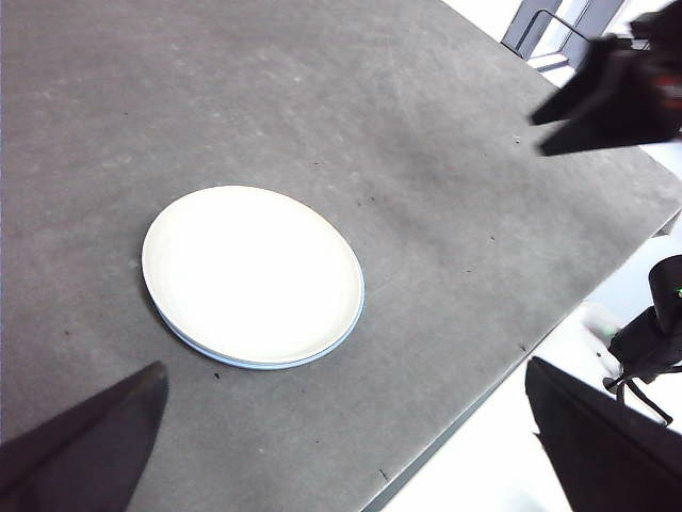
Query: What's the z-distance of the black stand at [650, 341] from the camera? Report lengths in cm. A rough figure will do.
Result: It's 51 cm away.
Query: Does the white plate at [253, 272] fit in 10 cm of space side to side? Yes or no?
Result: no
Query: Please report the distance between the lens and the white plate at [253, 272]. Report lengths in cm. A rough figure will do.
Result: It's roughly 47 cm from the lens.
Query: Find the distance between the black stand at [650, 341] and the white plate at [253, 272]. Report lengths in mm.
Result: ~420 mm
